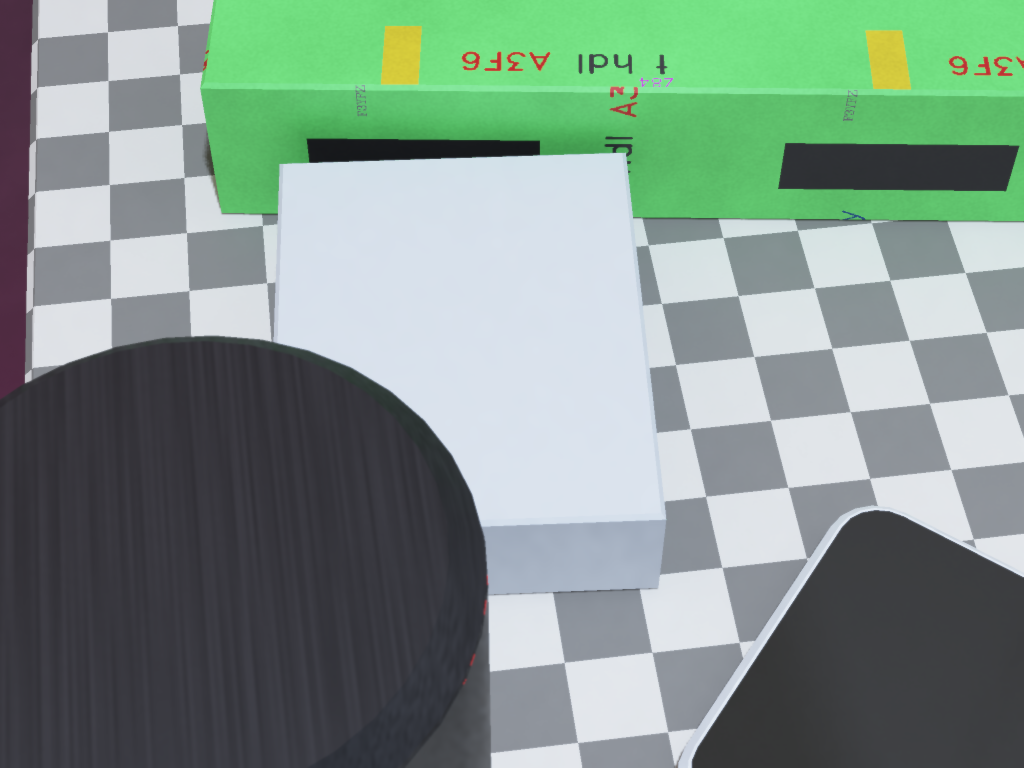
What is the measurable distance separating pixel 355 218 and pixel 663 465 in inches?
2.89

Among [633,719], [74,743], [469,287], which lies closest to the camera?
[74,743]

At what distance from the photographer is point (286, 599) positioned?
8.11 inches

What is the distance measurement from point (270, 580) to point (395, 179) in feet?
0.586

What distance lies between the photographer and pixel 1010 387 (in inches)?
14.79

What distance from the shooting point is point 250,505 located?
21.3 cm

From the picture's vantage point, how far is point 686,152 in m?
0.385

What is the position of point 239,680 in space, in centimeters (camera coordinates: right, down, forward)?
(-2.8, 3.0, 20.0)

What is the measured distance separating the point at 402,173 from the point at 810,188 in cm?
8.2

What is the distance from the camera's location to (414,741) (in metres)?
0.200

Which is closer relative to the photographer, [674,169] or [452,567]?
[452,567]

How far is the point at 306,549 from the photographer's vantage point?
0.688 feet

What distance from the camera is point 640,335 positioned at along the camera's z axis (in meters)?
0.353

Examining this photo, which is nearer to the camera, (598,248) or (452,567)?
(452,567)

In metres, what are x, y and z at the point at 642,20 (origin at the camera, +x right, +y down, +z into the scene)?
(0.025, -0.070, 0.383)

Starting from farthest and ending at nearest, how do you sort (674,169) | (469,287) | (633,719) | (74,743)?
1. (674,169)
2. (469,287)
3. (633,719)
4. (74,743)

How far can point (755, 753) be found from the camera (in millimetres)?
321

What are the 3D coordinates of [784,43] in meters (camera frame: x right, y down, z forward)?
(0.052, -0.065, 0.380)

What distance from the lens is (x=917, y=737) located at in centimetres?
32.2

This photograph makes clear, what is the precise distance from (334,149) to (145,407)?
17.2cm

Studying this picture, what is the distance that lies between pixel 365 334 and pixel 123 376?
0.430 feet

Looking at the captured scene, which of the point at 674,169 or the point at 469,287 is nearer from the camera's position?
the point at 469,287

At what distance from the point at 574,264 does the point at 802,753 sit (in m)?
0.099
